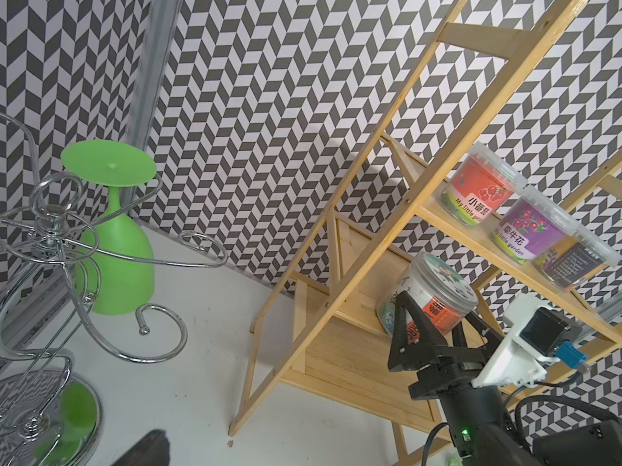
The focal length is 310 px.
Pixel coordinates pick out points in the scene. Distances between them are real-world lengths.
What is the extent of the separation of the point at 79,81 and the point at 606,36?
813 millimetres

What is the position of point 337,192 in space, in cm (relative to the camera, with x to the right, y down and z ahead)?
(4.4, -5.7, 49.9)

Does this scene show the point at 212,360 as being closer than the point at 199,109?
Yes

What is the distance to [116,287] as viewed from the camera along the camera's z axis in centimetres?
34.3

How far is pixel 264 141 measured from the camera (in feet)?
2.093

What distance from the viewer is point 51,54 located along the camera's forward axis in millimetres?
373

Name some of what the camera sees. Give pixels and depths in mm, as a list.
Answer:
- jar (432,297): 346 mm

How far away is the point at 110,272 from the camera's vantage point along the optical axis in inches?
13.04

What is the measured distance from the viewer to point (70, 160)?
0.277 m

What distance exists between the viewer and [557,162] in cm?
64.7

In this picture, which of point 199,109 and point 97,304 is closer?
point 97,304

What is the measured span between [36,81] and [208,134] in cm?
29.1

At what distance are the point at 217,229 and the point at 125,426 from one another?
0.411 meters

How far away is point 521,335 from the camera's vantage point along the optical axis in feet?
0.883

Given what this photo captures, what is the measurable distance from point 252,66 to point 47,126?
1.070 feet

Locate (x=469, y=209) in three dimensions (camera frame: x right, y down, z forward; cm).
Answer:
(16.6, -2.1, 33.3)

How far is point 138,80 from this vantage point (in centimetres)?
57.5
